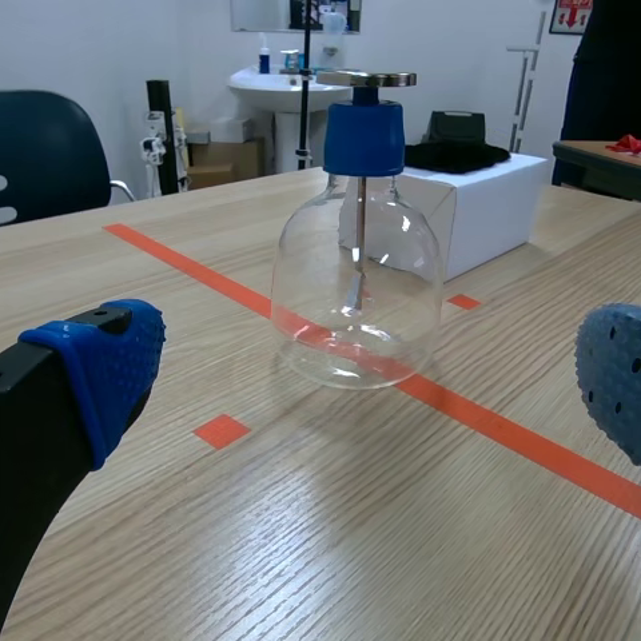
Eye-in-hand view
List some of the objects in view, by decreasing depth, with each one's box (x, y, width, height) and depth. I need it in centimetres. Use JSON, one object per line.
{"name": "cardboard box", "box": [191, 138, 75, 42], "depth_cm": 251.8}
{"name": "white box", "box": [208, 119, 47, 24], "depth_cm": 249.0}
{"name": "cardboard box", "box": [188, 163, 47, 27], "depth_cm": 232.9}
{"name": "white sink", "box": [228, 67, 123, 47], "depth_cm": 217.8}
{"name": "white plastic part", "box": [140, 135, 26, 64], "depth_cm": 174.8}
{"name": "black cloth", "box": [405, 140, 105, 34], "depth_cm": 42.9}
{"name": "white box", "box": [339, 155, 210, 124], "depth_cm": 41.0}
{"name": "clear glass bottle", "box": [271, 175, 172, 214], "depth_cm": 25.2}
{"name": "red object", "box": [194, 415, 56, 35], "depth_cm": 25.0}

